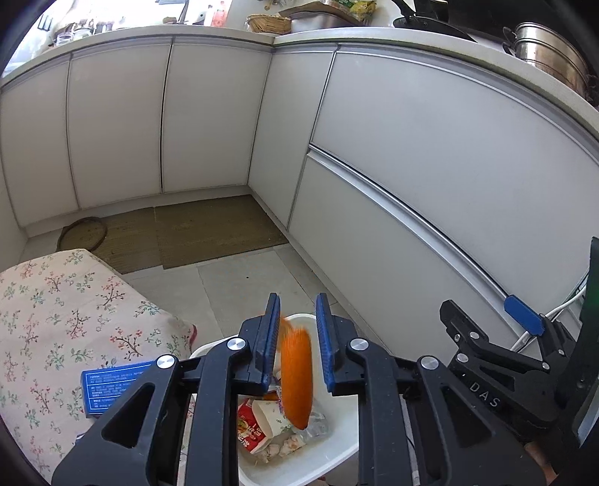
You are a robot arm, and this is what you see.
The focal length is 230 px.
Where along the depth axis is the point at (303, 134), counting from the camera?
around 64.9 cm

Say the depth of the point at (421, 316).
around 43.2 cm

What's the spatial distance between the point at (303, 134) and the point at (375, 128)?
around 26.9 cm

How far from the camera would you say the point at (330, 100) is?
around 52.9 cm

